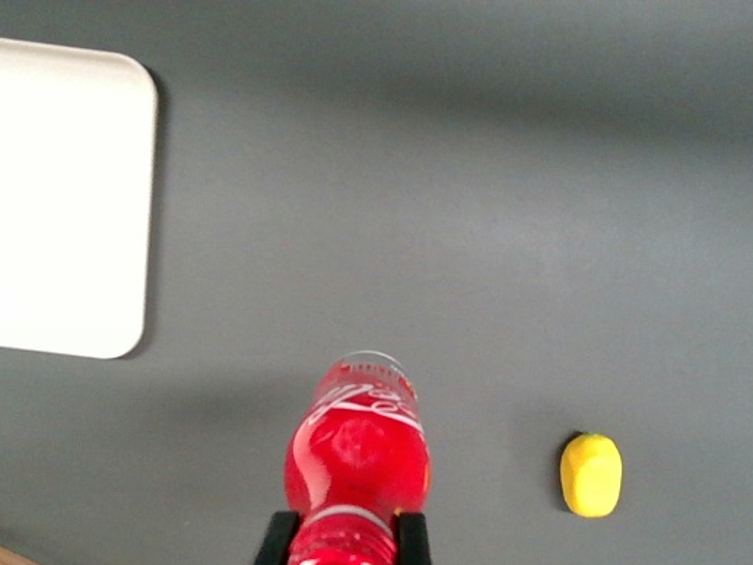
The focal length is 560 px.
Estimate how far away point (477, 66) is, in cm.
50.1
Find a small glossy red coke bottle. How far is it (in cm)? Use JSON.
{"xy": [350, 495], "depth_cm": 14.5}
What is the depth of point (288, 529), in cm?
13.8
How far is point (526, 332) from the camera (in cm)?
53.9
